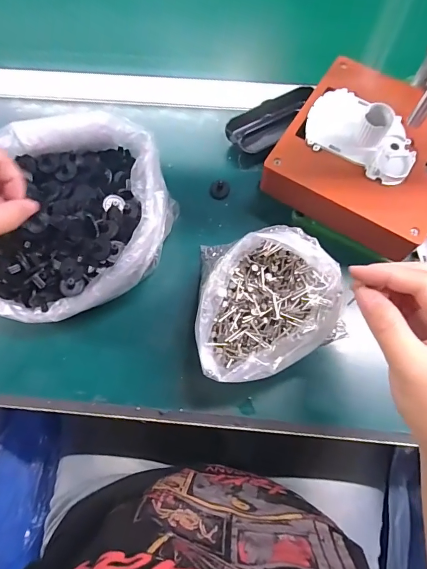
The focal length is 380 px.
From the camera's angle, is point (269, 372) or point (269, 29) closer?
point (269, 372)

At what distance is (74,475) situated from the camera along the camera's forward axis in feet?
1.602

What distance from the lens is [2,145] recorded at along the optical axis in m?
0.325

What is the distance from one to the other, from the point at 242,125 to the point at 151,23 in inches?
67.51

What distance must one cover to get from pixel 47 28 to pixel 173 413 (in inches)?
64.72

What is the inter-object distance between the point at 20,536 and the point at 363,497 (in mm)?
464

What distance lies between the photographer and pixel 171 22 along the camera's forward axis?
1832mm

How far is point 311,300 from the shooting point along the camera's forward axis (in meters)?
0.287

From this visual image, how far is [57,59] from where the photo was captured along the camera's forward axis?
1540mm

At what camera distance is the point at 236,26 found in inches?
75.96

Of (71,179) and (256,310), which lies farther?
(71,179)

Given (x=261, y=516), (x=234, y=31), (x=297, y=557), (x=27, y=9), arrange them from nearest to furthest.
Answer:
(x=297, y=557), (x=261, y=516), (x=27, y=9), (x=234, y=31)

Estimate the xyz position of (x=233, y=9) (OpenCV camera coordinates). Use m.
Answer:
(0.100, -1.368, 1.908)

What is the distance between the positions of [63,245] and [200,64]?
1.932m

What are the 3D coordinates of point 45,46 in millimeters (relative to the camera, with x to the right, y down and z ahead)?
(-649, -920, 1488)

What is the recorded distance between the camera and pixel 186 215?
403 mm

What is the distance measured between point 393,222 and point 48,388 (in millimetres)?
340

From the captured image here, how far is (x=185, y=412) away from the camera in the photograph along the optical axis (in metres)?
0.346

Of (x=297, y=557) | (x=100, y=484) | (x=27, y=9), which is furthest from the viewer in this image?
(x=27, y=9)

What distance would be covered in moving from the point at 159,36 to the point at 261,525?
204.9 centimetres

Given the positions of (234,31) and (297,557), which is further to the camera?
(234,31)

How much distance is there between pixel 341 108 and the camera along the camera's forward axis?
1.150 feet

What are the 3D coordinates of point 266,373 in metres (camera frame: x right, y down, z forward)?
(0.040, 0.066, 0.287)
